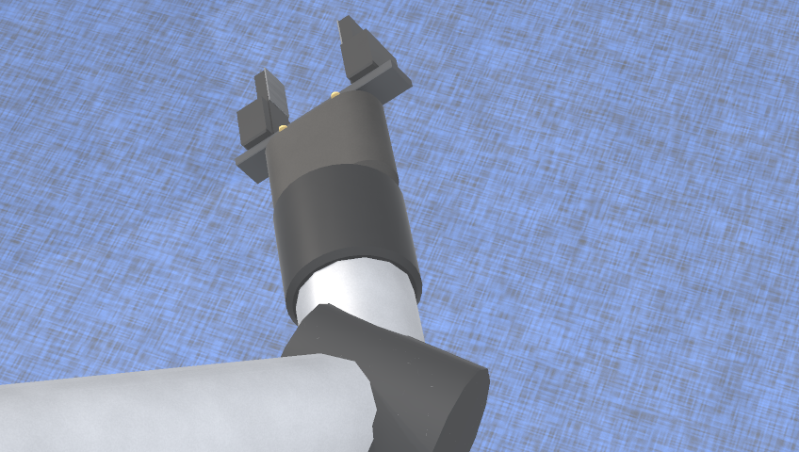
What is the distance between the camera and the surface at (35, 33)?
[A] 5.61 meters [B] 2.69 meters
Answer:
[B] 2.69 meters
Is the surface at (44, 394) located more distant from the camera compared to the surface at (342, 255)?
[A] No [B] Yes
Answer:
[A] No
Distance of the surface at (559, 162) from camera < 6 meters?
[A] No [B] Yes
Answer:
[B] Yes
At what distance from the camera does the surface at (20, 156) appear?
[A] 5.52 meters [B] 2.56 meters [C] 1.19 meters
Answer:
[B] 2.56 meters
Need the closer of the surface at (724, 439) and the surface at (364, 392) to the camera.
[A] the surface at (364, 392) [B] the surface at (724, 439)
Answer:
[A] the surface at (364, 392)
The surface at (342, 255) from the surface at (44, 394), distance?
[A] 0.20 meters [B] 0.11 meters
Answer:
[A] 0.20 meters
